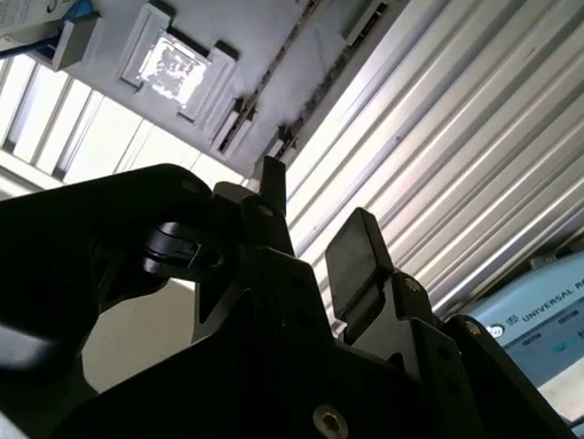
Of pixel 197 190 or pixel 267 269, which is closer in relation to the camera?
pixel 267 269

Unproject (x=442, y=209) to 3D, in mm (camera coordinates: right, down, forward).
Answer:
(122, -8, 368)

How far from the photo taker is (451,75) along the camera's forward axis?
314mm

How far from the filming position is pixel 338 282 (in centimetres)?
14.3

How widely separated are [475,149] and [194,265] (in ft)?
0.953

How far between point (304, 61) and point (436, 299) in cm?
24.7

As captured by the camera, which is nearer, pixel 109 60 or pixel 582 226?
pixel 109 60

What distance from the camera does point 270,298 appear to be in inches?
3.22

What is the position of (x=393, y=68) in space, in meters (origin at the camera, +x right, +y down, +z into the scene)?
(0.070, -0.104, 0.311)

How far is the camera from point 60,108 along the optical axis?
1.066ft

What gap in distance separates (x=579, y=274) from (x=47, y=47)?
0.411m

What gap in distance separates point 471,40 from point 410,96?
2.05 inches

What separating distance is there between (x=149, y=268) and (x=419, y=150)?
276 millimetres

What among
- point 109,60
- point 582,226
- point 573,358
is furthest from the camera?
point 573,358

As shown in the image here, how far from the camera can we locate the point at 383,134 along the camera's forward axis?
13.22 inches

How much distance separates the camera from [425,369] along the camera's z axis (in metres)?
0.084

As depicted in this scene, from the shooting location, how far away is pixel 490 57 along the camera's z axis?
30.8 cm

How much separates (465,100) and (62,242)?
307 mm

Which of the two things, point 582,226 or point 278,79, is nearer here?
point 278,79

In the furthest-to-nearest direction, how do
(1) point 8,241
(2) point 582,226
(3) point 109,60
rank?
(2) point 582,226, (3) point 109,60, (1) point 8,241

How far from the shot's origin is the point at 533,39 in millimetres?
302

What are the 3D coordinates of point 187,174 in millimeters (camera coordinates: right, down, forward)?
(-26, -11, 112)

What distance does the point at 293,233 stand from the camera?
380 mm
